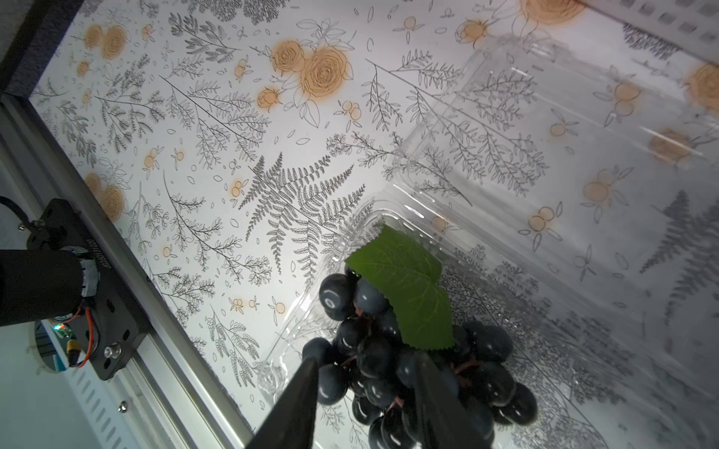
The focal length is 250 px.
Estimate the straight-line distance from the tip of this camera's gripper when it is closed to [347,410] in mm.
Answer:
116

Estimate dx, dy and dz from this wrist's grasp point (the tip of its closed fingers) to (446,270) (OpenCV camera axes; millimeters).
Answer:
(58, -22, 79)

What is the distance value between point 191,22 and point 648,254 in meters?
0.422

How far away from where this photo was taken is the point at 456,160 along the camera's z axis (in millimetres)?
179

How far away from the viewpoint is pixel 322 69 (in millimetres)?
214

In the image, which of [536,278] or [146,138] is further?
[146,138]

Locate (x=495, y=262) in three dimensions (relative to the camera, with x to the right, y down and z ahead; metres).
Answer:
(0.088, 0.022, 0.166)

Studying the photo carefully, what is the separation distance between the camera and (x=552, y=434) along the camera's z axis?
0.493 ft

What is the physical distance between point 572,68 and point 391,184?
13.5cm

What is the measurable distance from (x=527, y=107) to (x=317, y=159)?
15.4 cm

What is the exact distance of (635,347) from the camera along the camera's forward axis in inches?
5.64

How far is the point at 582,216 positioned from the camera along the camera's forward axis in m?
0.156

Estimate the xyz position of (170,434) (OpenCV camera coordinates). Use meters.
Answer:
(-0.172, 0.174, 0.225)

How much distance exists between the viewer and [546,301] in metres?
0.157

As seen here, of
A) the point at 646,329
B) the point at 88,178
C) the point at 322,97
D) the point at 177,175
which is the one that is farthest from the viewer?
the point at 88,178

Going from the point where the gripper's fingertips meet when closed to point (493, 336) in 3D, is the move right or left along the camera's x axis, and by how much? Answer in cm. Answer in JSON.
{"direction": "right", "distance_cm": 6.7}

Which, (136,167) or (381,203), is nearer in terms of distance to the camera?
(381,203)

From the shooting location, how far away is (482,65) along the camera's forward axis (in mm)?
179

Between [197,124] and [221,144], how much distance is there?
38mm

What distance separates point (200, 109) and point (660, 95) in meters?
0.353

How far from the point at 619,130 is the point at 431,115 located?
113 millimetres

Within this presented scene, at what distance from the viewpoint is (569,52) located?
6.51 inches

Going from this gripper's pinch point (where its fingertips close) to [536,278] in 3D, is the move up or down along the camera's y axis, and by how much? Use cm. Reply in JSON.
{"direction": "up", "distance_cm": 2.0}

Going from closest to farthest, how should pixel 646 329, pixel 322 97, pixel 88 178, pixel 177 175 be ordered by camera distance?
pixel 646 329 → pixel 322 97 → pixel 177 175 → pixel 88 178

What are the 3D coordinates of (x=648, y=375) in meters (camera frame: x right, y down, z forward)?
(0.160, 0.078, 0.141)

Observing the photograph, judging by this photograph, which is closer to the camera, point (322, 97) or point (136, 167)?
point (322, 97)

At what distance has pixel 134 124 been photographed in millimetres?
272
